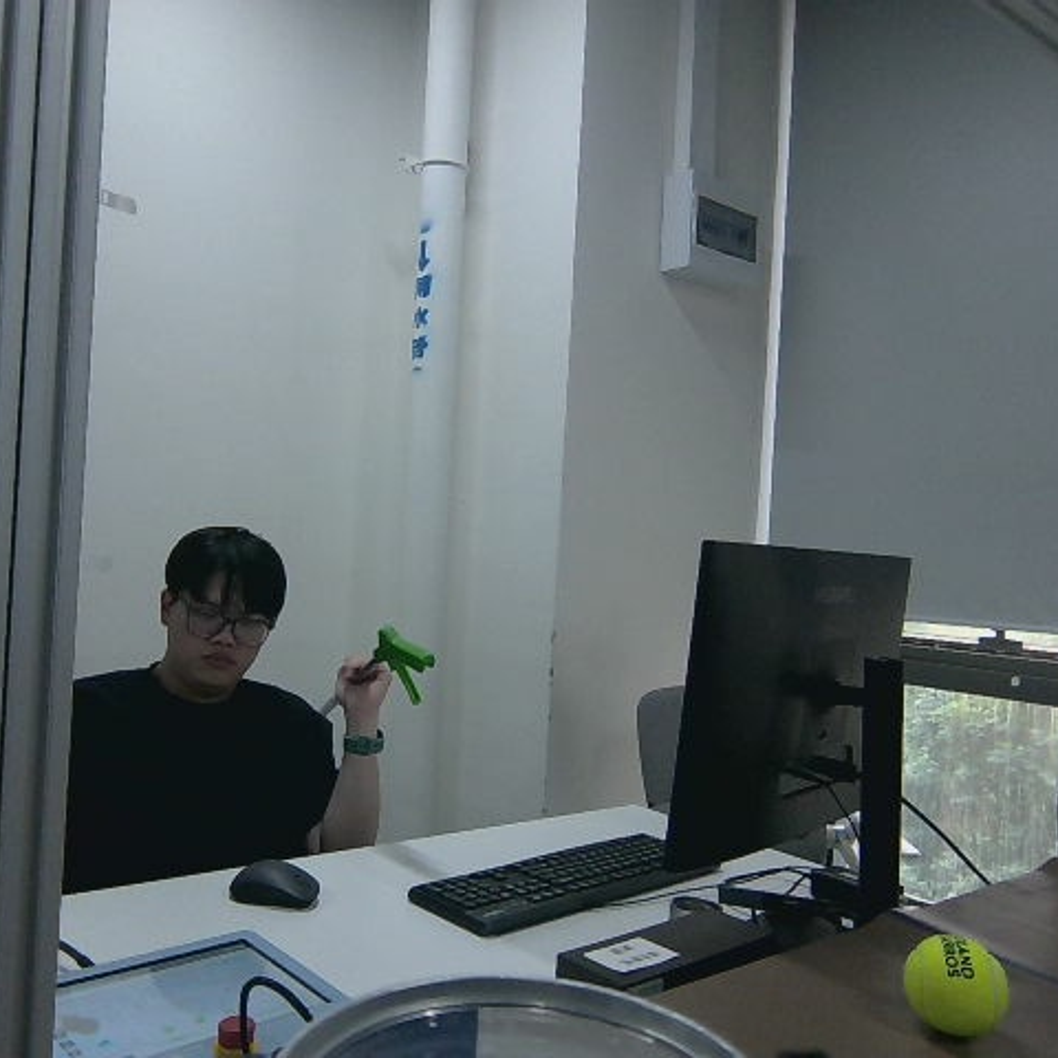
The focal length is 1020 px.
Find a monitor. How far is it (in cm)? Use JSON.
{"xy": [792, 693], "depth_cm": 110.3}
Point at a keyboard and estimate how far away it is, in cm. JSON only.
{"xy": [494, 902], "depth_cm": 119.4}
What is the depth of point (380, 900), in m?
1.23
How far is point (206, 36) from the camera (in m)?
2.59
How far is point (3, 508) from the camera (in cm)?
47.2
